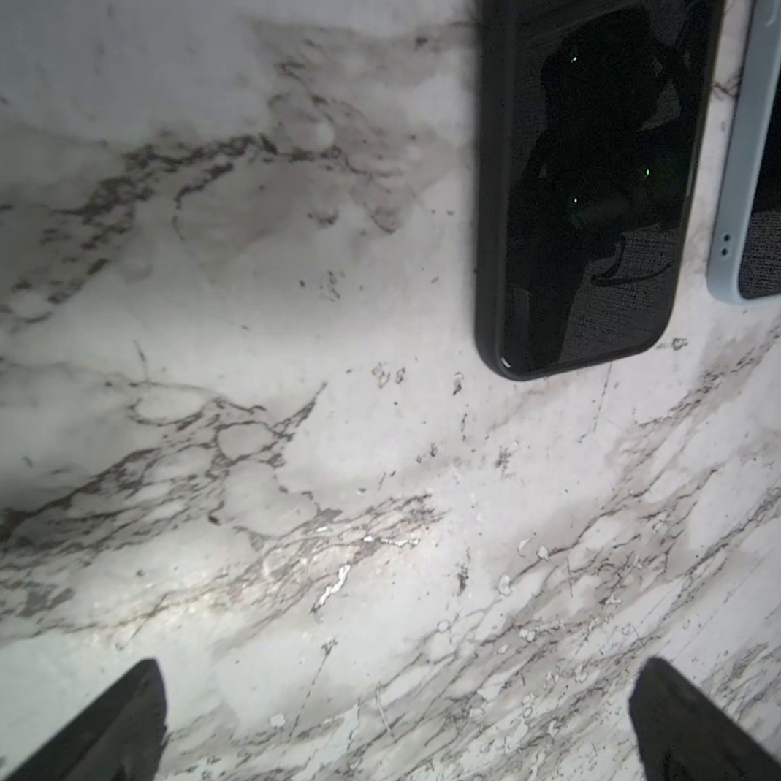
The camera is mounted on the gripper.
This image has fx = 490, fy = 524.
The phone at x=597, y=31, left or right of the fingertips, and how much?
2.0 inches to the right
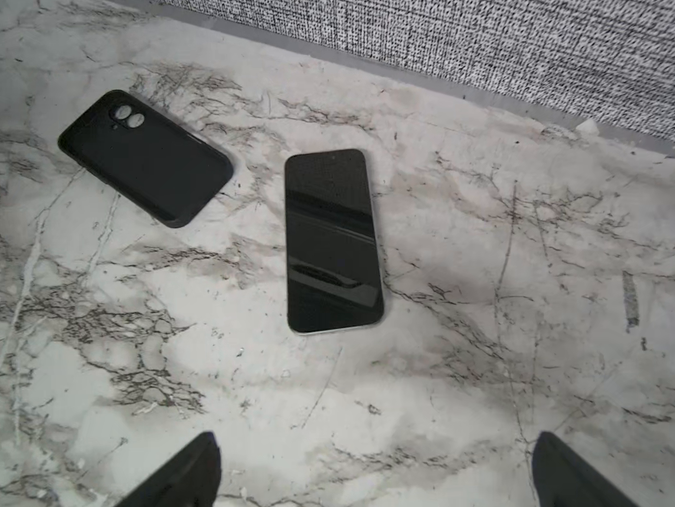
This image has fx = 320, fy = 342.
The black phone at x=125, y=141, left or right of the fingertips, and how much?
8.9 inches to the left
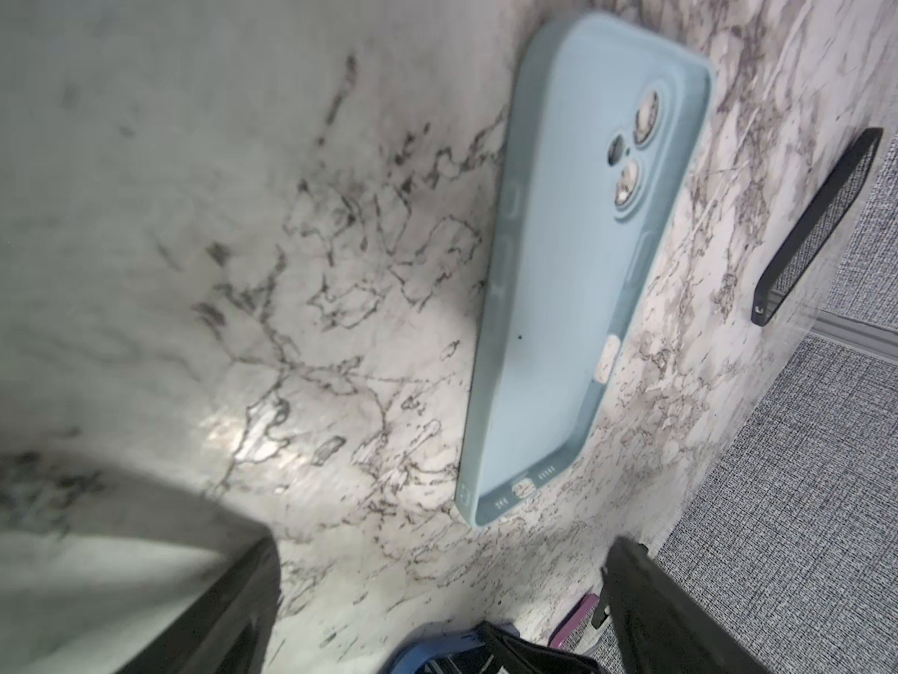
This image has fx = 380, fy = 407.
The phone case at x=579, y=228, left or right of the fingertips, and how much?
1.8 inches to the right
